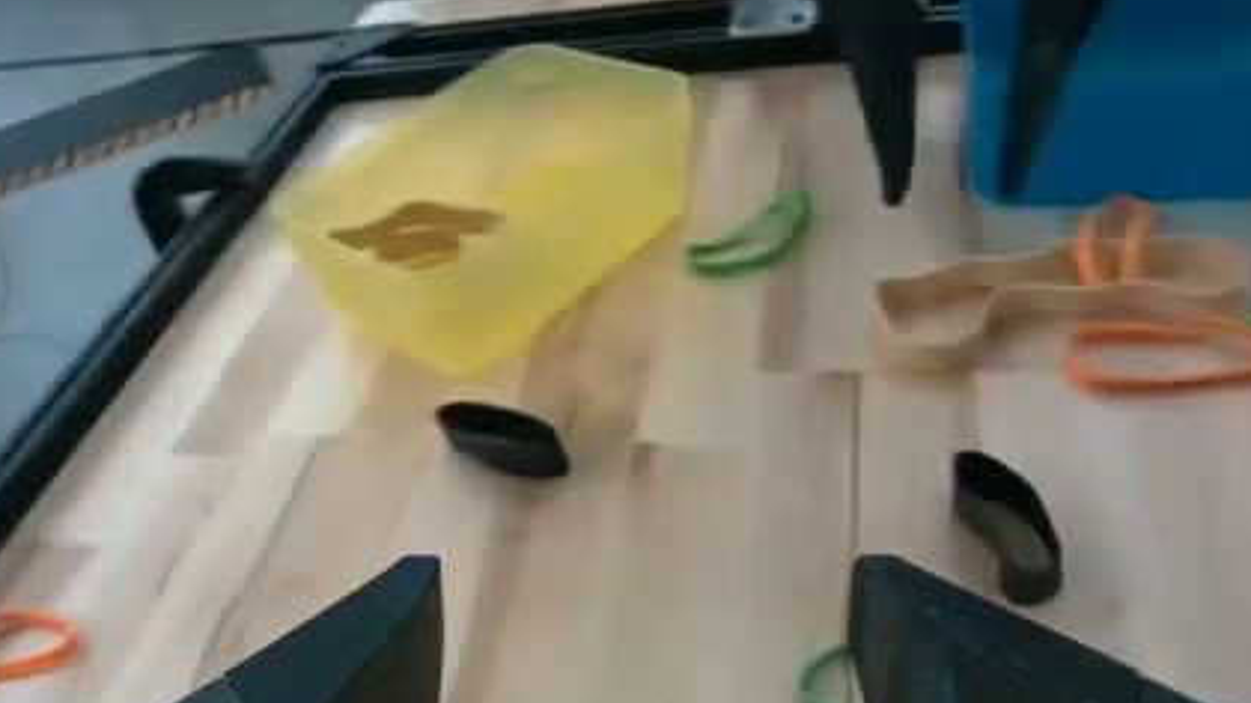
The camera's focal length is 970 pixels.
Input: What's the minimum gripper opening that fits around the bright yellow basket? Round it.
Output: about 20cm
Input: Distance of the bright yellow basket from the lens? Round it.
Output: about 53cm
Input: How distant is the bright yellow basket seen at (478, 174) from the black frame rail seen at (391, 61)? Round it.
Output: about 20cm
